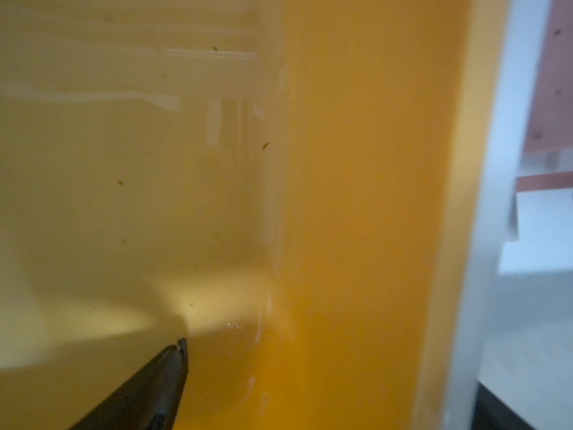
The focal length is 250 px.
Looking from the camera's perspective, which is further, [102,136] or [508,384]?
[508,384]

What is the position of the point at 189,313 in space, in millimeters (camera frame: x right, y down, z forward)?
(-38, 36, 98)

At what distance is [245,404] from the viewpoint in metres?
0.112

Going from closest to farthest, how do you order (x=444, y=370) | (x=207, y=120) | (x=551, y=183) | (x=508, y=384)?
(x=444, y=370) → (x=207, y=120) → (x=551, y=183) → (x=508, y=384)

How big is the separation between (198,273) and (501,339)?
191 mm

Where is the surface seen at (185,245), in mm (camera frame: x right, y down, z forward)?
(-37, 11, 93)

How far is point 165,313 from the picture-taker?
9.6 cm

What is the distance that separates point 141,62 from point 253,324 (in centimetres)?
9.7

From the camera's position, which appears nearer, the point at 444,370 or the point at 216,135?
the point at 444,370

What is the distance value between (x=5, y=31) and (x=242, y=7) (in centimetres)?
6.5

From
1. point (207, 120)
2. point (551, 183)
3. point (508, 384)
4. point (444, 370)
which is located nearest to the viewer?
point (444, 370)

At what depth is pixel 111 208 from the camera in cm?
8.5

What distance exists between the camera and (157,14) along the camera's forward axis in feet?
0.256

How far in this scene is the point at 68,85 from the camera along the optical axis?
0.076 m

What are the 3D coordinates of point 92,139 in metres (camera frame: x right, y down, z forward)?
(-0.060, -0.022, 0.080)

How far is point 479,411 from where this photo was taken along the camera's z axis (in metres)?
0.062

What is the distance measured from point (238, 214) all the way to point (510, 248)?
158mm

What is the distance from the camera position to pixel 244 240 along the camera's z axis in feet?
0.321

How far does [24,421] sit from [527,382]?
0.286 meters

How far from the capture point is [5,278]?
0.266 feet

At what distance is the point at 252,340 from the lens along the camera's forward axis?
10.7cm

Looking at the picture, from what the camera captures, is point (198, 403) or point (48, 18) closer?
point (48, 18)

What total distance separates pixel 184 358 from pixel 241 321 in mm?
24
